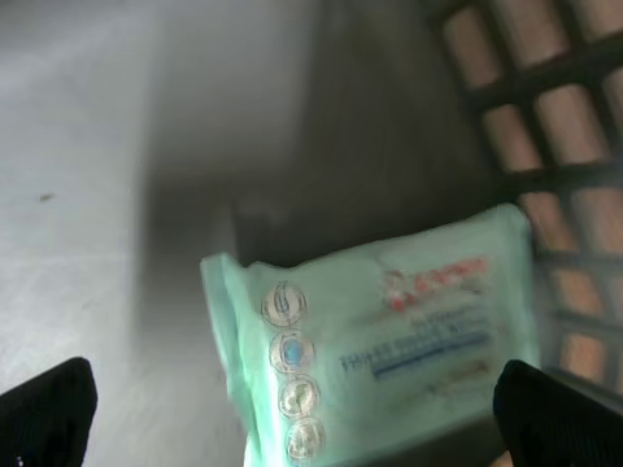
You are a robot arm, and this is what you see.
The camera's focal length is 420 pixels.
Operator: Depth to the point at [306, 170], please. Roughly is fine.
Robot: Roughly 16 cm.
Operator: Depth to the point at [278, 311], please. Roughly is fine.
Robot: Roughly 13 cm.
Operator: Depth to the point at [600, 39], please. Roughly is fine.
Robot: Roughly 12 cm.
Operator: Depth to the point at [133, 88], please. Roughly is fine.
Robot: Roughly 14 cm.
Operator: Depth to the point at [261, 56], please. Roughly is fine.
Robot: Roughly 15 cm.
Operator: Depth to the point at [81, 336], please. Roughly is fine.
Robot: Roughly 14 cm.
